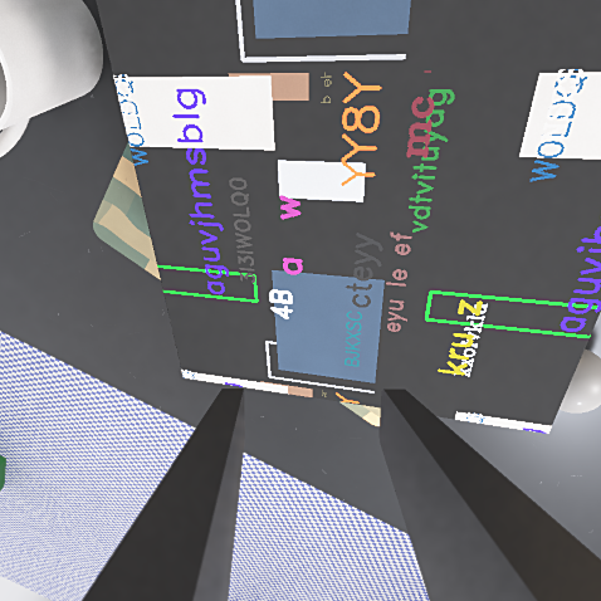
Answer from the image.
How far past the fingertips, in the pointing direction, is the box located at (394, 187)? 8.0 centimetres or so.
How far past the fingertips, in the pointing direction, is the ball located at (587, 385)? 14.4 centimetres or so.
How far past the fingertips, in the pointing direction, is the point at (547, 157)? 6.1 centimetres or so.
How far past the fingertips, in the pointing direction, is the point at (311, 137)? 8.1 centimetres or so.
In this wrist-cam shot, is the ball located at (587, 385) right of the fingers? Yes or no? yes
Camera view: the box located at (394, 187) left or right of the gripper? Easy: right.
